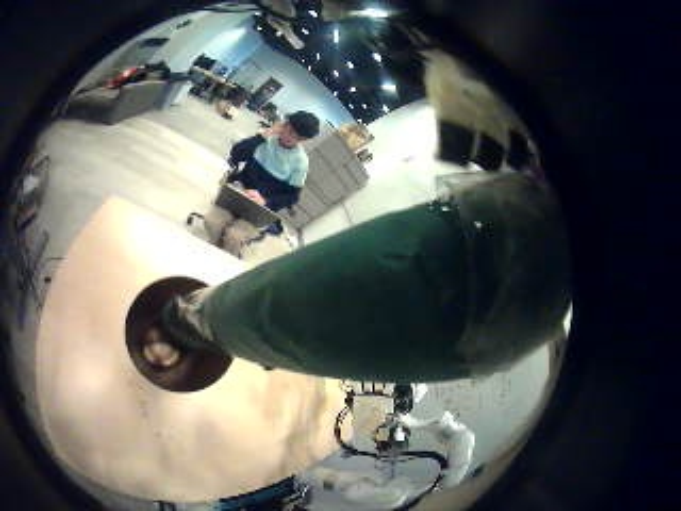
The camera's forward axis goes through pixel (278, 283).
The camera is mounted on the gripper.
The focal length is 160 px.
If you measured straight from the spot at (324, 390) to the spot at (411, 203) with a ruler, what would you get, in millimeters? Answer in JSON.
Answer: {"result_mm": 1814}
If you measured straight from the spot at (235, 209) to the spot at (184, 203) with a ruler, what would you get, in millimeters? Answer in JSON.
Answer: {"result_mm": 916}
If you measured straight from the spot at (258, 377) to the spot at (275, 186) with a ruler, what would you get, in millimeters? Answer in JSON.
Answer: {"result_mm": 1101}
Compute the depth of the spot at (275, 186) in camera coordinates. I need it in millimeters. Answer in JSON.
Answer: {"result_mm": 987}
the depth at the spot at (411, 203), in millimeters? Answer in JSON.
Answer: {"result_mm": 1206}
At what distance from the camera does the spot at (235, 209) appear, in millimeters? Answer in JSON.
Answer: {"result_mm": 792}
How much distance separates the camera from the spot at (211, 390), in millimeters? Answer in JSON.
Answer: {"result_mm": 325}
